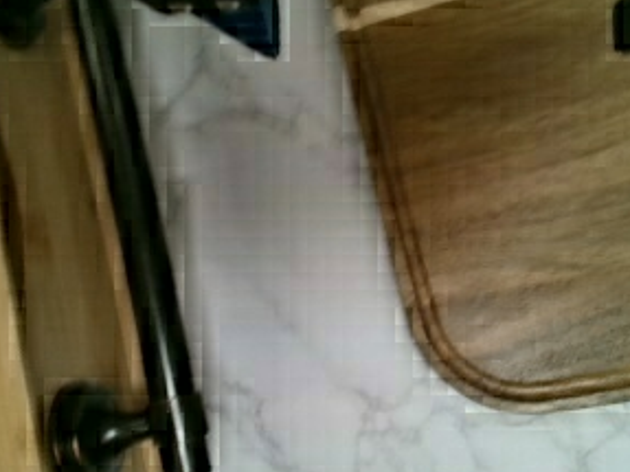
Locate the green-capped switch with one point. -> no green-capped switch in view
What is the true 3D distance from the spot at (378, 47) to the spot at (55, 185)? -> 18.8 cm
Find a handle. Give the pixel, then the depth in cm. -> (139, 246), 30.9 cm
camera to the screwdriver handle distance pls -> no screwdriver handle in this image
